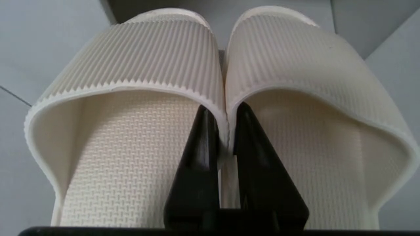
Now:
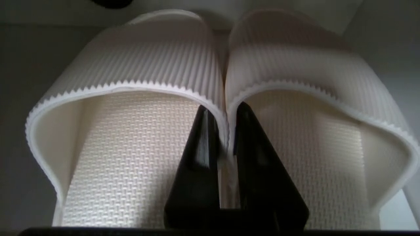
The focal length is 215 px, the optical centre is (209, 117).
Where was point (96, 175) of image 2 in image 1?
moved
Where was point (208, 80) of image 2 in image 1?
moved
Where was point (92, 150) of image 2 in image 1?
moved
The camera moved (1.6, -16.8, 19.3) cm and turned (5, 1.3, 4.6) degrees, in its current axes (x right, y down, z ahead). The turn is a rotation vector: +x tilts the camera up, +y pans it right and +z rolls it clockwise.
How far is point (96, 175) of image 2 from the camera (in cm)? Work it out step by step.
In image 1: it moved, so can't triangulate
Depth ≈ 11.7 cm
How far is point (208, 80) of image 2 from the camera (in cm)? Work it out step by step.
In image 1: it moved, so can't triangulate
Depth ≈ 10.5 cm
